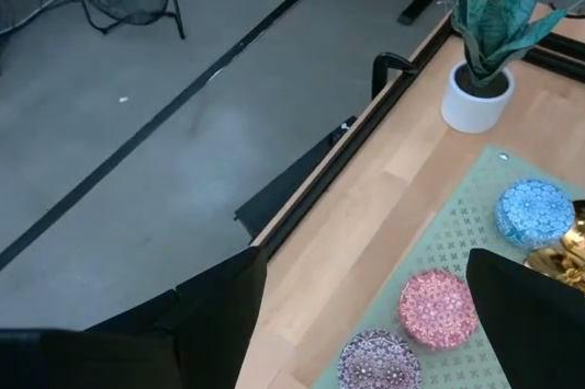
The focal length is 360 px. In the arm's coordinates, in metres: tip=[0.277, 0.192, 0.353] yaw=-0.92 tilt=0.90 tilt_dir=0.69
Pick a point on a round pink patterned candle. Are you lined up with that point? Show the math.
Round pink patterned candle: pixel (437, 316)
Spot straight below the gripper: (358, 354)
Gap right in the image ≈ 0.064 m
Gap up in the image ≈ 0.028 m
Image right, in the arm's axes = (cos(yaw), sin(yaw)) = (cos(-0.92), sin(-0.92)) = (0.606, -0.796)
Image up, in the arm's axes = (-sin(yaw), cos(yaw)) = (0.796, 0.606)
Move = gap right × image right + gap up × image up = 0.064 × (0.606, -0.796) + 0.028 × (0.796, 0.606) = (0.061, -0.034) m
Goal = tip + move = (0.277, 0.192) + (0.061, -0.034) = (0.338, 0.158) m
Distance to move = √(0.061² + (-0.034)²) = 0.070 m
Lined up (within 0.02 m)? 0.070 ≥ 0.02, so no
